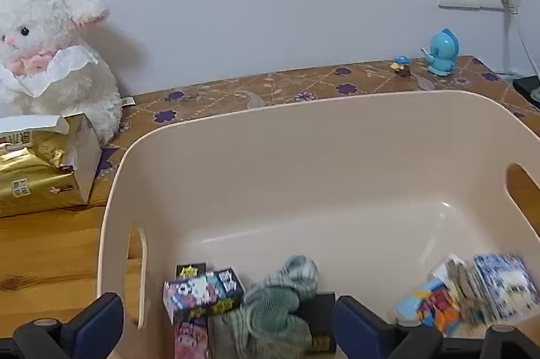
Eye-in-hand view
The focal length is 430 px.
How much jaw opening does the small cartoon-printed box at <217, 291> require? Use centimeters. 2.7
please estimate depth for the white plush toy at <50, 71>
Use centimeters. 44.3
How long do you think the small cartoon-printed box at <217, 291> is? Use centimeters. 5.3
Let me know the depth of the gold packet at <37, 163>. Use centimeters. 42.1
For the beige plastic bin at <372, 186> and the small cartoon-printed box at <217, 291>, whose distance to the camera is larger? beige plastic bin
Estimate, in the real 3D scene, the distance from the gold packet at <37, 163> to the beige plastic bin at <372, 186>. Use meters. 0.337
